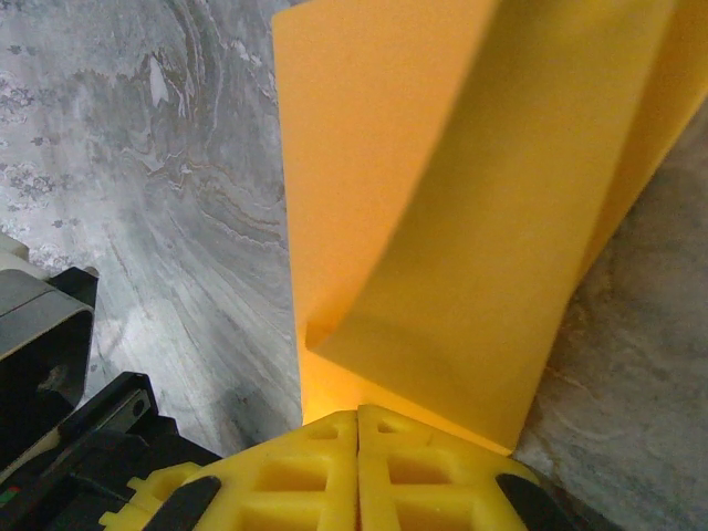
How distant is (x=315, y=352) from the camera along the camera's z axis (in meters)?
0.102

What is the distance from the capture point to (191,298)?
0.631 feet

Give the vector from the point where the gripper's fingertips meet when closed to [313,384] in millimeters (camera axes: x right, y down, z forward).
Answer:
(-11, -6, 13)

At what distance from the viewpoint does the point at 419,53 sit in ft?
0.206

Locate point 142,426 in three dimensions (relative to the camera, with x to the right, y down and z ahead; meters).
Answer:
(-0.086, 0.065, 0.173)

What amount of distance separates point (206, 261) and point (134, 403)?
0.205 feet

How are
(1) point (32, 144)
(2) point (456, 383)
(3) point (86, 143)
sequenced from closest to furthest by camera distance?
(2) point (456, 383)
(3) point (86, 143)
(1) point (32, 144)

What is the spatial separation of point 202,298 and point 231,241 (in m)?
0.050

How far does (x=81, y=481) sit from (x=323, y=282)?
0.100 m

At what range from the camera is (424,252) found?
0.230ft

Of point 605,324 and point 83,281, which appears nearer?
point 605,324

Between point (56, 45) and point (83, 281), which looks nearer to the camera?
point (83, 281)

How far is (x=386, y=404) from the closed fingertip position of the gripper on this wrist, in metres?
0.011

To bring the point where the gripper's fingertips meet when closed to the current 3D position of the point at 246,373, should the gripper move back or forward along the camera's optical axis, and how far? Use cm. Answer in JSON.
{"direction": "forward", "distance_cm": 6.5}

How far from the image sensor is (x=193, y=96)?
14.1 cm

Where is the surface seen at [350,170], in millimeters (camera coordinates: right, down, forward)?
(-1, -18, 80)

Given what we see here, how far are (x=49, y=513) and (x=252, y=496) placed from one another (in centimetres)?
10.1

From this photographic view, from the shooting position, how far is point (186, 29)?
13.3 centimetres

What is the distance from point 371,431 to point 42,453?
0.125 m

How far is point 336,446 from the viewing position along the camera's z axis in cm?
7.3

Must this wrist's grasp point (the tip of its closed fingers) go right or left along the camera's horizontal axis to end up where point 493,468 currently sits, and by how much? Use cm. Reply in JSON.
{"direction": "right", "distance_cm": 2.0}

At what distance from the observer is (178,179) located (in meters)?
0.171

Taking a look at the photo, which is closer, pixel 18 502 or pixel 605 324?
pixel 605 324

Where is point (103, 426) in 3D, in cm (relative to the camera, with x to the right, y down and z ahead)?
(-9.0, 5.7, 15.3)

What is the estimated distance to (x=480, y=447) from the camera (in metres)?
0.072

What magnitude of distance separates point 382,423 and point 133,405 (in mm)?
127

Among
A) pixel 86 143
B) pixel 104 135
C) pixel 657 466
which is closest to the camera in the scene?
pixel 657 466
